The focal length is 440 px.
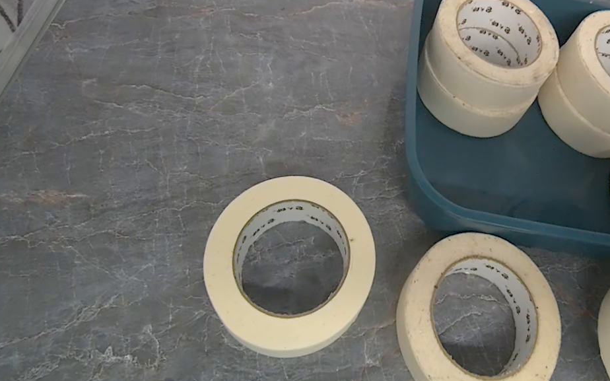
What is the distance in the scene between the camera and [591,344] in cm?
32.6

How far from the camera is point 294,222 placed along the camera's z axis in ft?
1.206

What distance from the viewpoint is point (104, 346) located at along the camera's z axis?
0.332 m

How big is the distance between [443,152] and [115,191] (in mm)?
272

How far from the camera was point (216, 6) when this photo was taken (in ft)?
1.519

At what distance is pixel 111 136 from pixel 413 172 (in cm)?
25.0

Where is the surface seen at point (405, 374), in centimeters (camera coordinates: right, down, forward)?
(7.5, 12.4, 32.0)

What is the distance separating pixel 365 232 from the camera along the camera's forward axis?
32.6 centimetres

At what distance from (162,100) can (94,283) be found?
0.150 m

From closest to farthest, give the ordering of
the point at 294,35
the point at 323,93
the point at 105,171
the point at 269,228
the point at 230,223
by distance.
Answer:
the point at 230,223 < the point at 269,228 < the point at 105,171 < the point at 323,93 < the point at 294,35

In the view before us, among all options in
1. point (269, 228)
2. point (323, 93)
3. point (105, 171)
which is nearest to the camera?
point (269, 228)

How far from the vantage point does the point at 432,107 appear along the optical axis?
397 millimetres

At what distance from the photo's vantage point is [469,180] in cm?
38.0

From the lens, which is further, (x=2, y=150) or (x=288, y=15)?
(x=288, y=15)

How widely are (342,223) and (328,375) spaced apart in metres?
0.099

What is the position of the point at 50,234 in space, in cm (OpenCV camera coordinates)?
(-17.6, 2.7, 36.4)

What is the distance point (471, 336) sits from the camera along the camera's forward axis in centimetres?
33.0

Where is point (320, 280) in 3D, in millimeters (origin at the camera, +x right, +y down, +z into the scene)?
(15, 64, 348)

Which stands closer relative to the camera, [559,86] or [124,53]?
[559,86]

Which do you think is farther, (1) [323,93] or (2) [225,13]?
(2) [225,13]

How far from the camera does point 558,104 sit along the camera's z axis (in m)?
0.382

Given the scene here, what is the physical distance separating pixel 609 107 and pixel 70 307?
1.458ft

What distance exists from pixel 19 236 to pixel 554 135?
45.4cm
